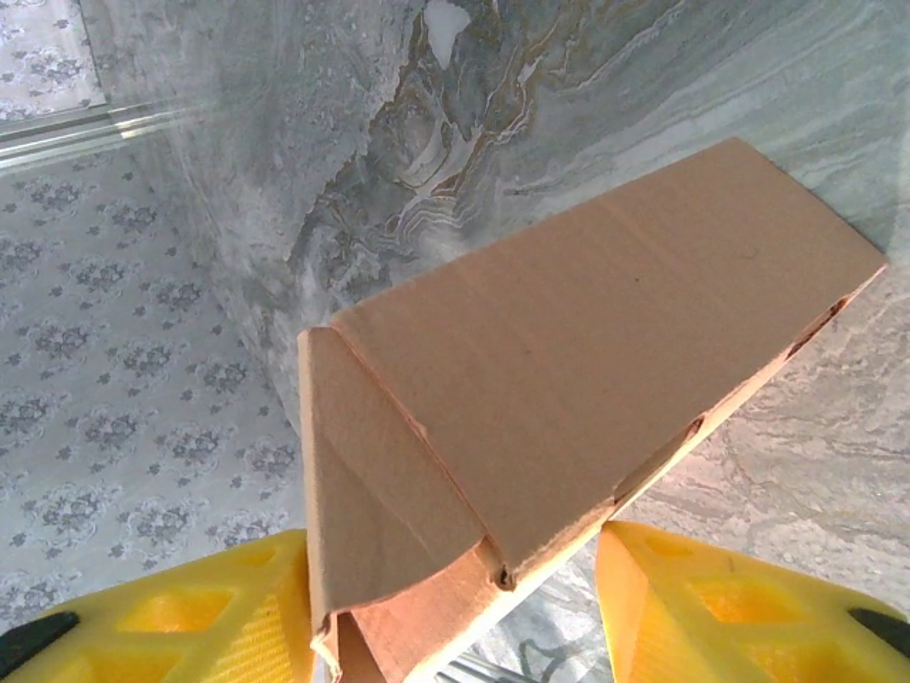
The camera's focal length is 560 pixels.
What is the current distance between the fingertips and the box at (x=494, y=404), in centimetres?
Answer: Approximately 3.2 centimetres.
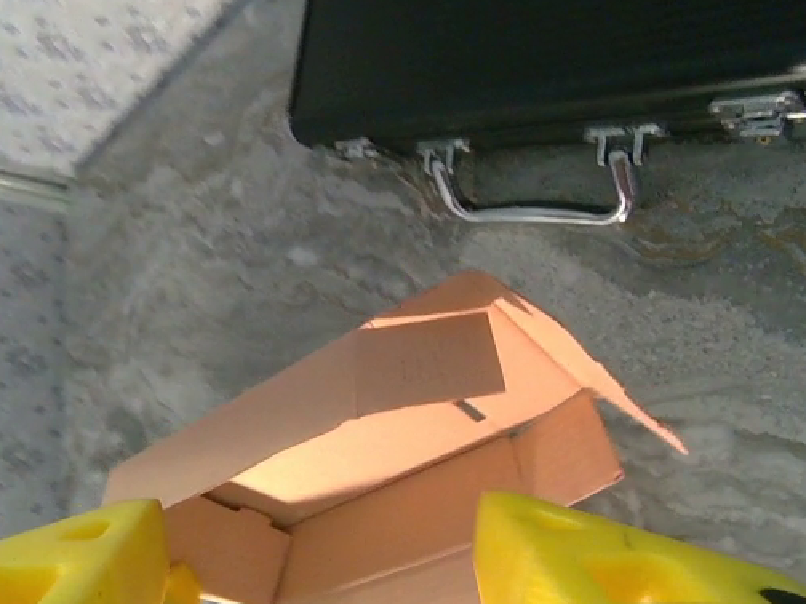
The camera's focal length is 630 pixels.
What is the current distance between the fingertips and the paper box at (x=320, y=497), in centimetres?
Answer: Approximately 22.3 centimetres.
